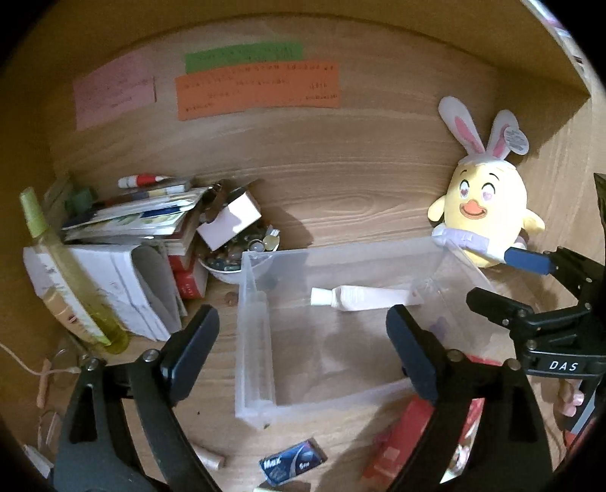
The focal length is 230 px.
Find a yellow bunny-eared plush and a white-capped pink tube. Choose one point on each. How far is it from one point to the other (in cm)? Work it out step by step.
Yellow bunny-eared plush: at (484, 215), depth ~ 25.7 cm
White-capped pink tube: at (363, 298), depth ~ 26.9 cm
Offset in the image plane ~ 21.6 cm
Depth offset = 26.9 - 25.7 = 1.2 cm
Straight-line distance = sqrt(offset in the image plane**2 + depth offset**2) = sqrt(21.6**2 + 1.2**2) = 21.6 cm
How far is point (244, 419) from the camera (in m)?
0.119
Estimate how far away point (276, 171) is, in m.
0.308
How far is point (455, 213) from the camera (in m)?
0.308
